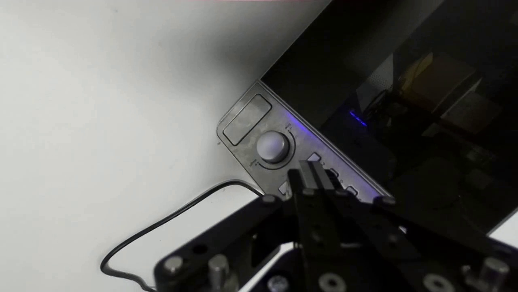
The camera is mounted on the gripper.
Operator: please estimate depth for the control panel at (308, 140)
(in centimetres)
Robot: 26.3 centimetres
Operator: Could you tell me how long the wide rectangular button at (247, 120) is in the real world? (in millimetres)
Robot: 59 millimetres
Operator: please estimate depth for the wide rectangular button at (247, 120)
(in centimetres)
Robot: 29.9 centimetres
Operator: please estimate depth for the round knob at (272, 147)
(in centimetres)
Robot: 26.6 centimetres
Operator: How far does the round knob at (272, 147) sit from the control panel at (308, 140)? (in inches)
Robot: 1.4 inches
